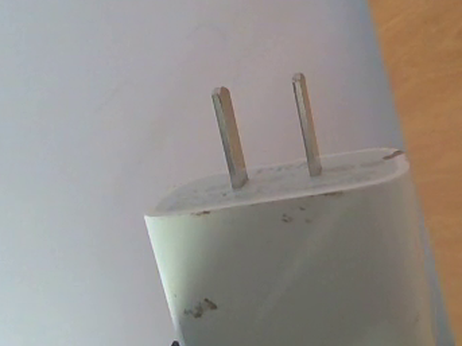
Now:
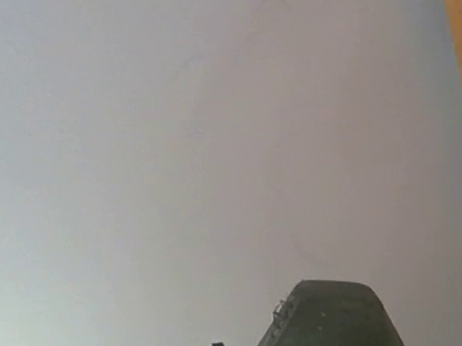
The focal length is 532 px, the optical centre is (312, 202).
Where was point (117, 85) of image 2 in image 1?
[43, 115]
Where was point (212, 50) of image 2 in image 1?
[142, 79]
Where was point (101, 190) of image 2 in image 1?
[27, 225]
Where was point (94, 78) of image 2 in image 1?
[18, 109]
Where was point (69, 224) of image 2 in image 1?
out of view
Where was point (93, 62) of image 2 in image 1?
[16, 92]
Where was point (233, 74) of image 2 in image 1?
[165, 103]
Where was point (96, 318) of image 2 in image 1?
out of view
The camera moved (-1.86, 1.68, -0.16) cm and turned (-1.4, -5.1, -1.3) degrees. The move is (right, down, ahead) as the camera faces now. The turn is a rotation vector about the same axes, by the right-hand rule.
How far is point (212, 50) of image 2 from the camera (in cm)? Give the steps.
In image 1: (142, 79)
Lens distortion: small
Without the rotation = (142, 79) rotated by (1.4, 5.1, 1.3) degrees = (195, 65)
Shift in x = 195 - 212 = -17 px
Pixels from centre = 195 - 312 = -117 px
Depth = (focal length × move right - pixels from centre × move ahead) / shift = (532 × (-1.86) - (-117) × (-0.16)) / (-17) = (-989.52 - 18.72) / (-17) = -1008.24 / (-17) = 59.3 cm
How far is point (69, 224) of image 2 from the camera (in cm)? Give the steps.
In image 1: out of view, so can't triangulate
Estimated depth ≈ 55.4 cm
